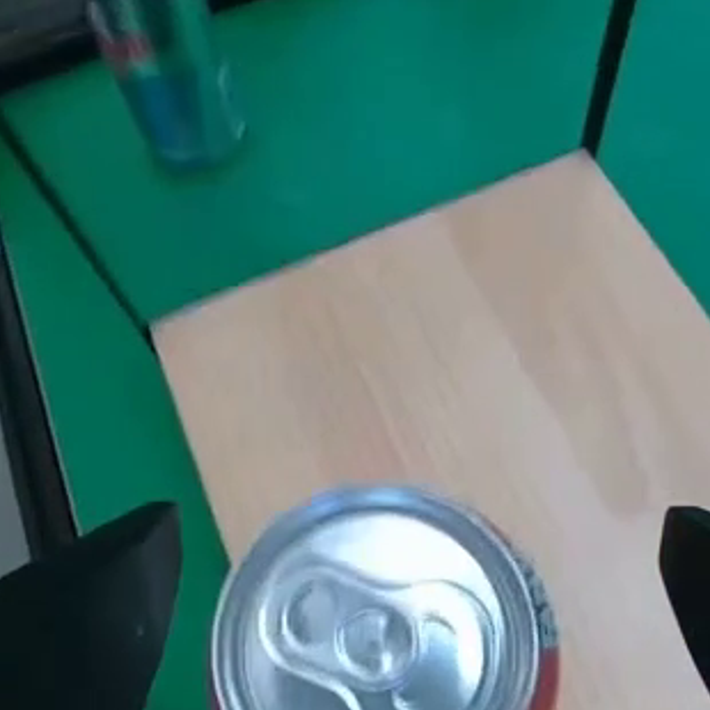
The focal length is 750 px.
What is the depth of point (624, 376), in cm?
27.2
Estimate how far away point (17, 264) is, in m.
0.381
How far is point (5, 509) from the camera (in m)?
1.165
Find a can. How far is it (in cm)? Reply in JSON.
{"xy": [177, 49], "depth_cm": 34.9}
